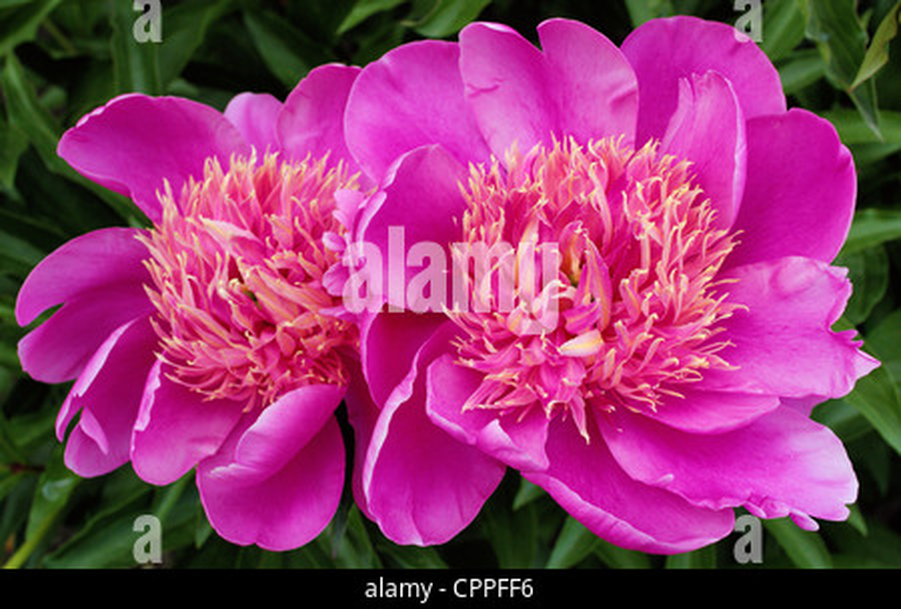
object length the pink flower pair located at (527, 349) - 222 mm
distance from camera to the flower center located at (591, 279) - 358 mm
the flower center located at (591, 279) breadth - 75 mm
the magenta petal located at (741, 465) depth from viewpoint - 368 mm
the magenta petal located at (741, 465) length - 66 mm
